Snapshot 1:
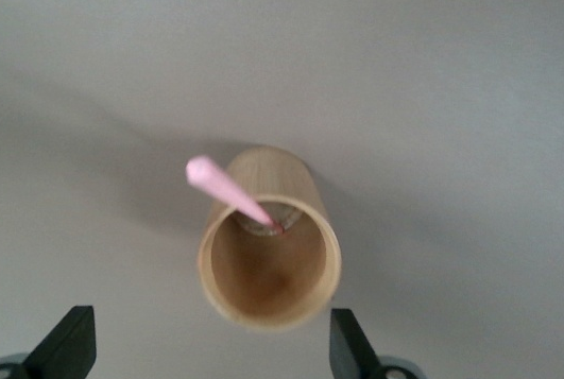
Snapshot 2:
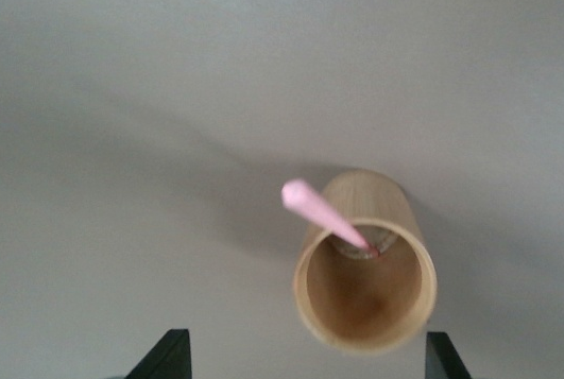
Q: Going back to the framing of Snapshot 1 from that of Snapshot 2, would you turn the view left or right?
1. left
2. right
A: 2
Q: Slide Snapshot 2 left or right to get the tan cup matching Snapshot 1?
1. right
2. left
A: 2
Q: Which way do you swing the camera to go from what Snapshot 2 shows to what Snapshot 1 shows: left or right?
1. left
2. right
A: 2
